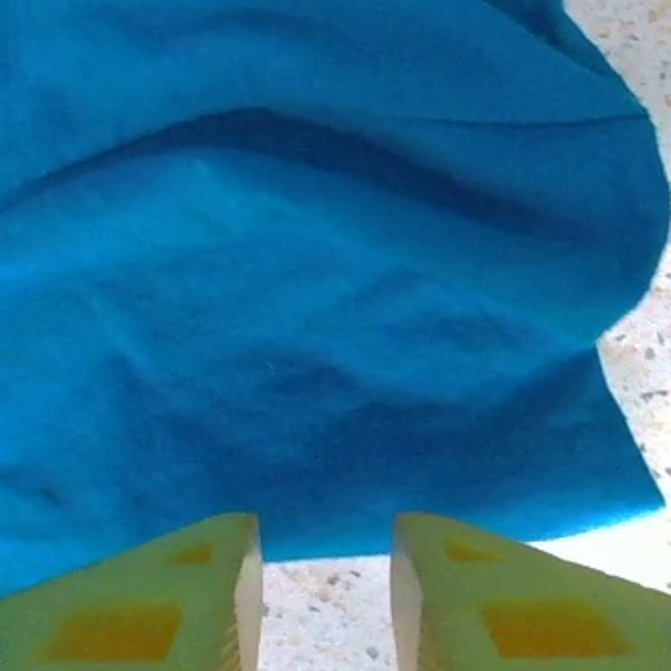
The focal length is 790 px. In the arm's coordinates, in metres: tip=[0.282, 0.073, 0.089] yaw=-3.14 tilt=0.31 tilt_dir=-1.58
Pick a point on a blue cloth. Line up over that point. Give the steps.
Blue cloth: at (156, 160)
Where the gripper would land: (322, 369)
Offset right in the image ≈ -0.032 m
Offset up in the image ≈ 0.045 m
Image right, in the arm's axes = (cos(yaw), sin(yaw)) = (cos(-3.14), sin(-3.14)) = (-1.000, -0.002)
Image up, in the arm's axes = (-sin(yaw), cos(yaw)) = (0.002, -1.000)
Move = offset right × image right + offset up × image up = -0.032 × (-1.000, -0.002) + 0.045 × (0.002, -1.000) = (0.032, -0.045) m
New position = tip + move = (0.282, 0.073) + (0.032, -0.045) = (0.314, 0.028) m
Length of the move = √(0.032² + (-0.045)²) = 0.055 m
Lined up before the move (within 0.02 m)? 0.055 ≥ 0.02, so no
